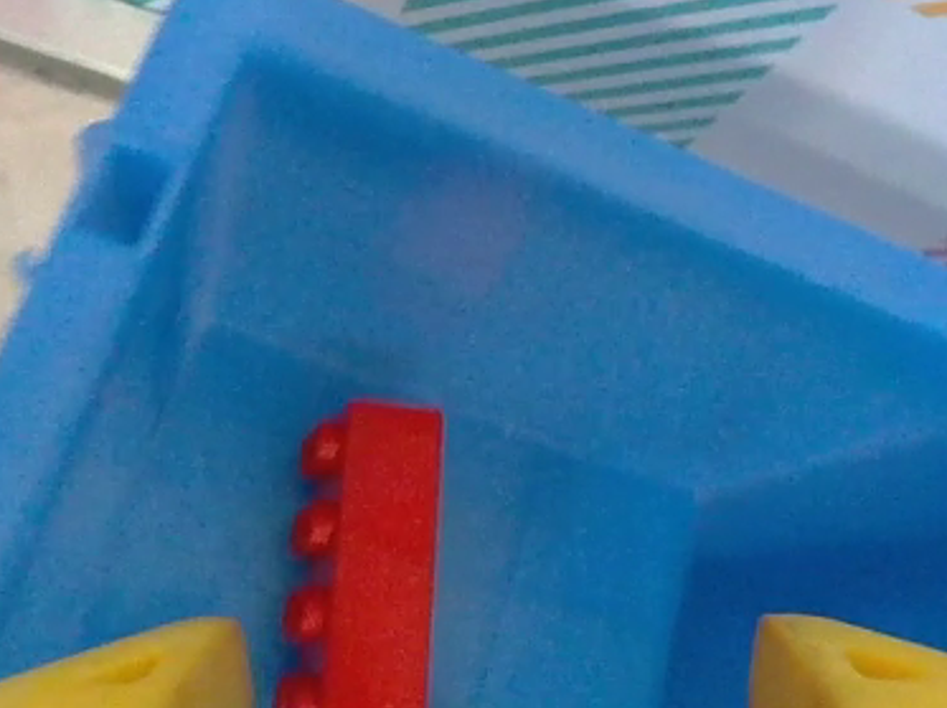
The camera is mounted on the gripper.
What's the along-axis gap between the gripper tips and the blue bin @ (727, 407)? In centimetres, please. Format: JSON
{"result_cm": 9.0}
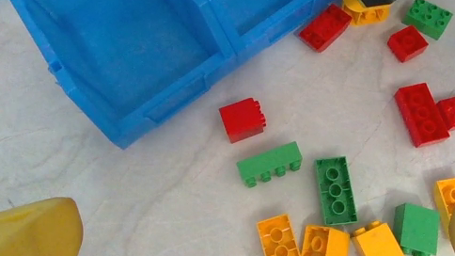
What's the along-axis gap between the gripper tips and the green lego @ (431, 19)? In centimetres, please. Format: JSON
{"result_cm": 35.9}
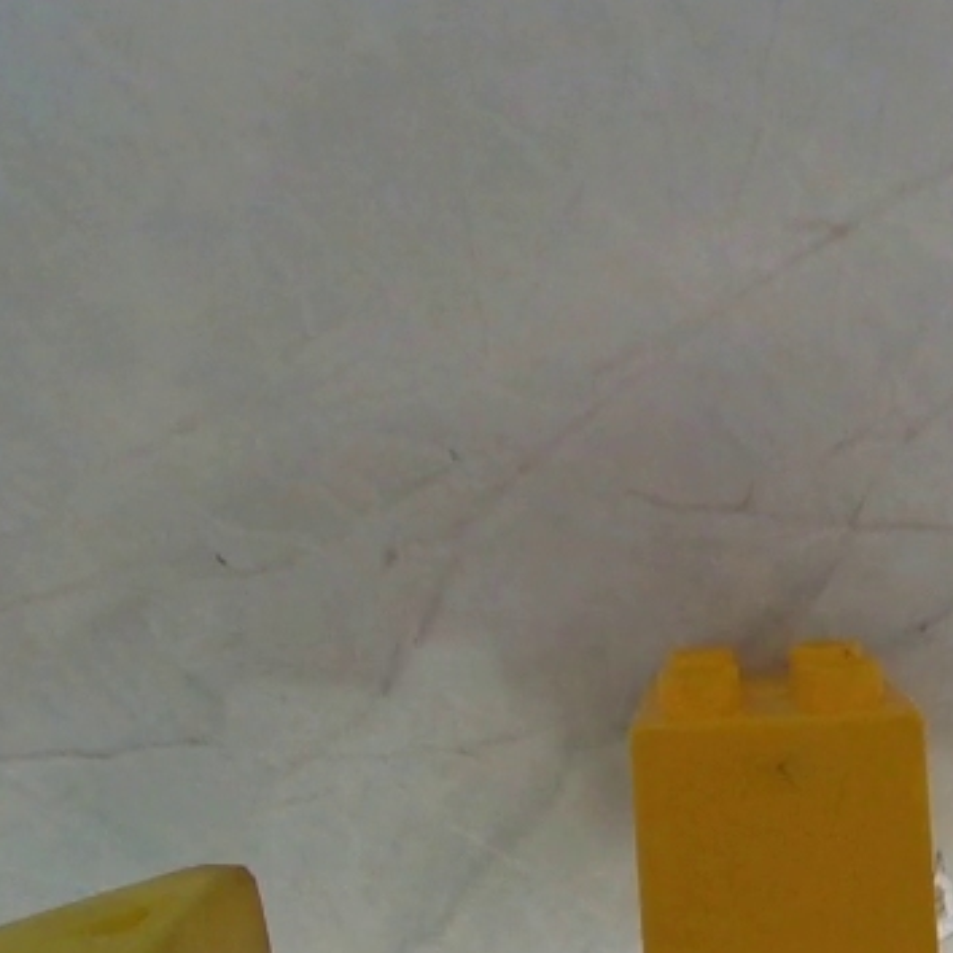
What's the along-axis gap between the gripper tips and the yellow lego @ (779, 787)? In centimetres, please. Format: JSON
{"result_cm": 2.1}
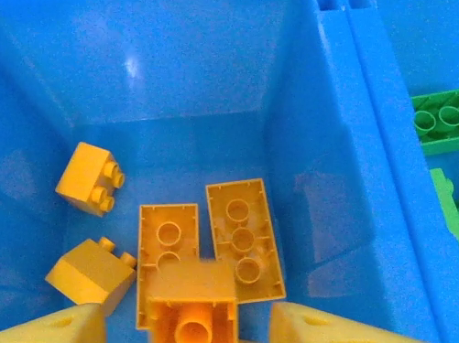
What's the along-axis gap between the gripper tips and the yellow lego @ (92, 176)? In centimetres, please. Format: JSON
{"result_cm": 11.2}
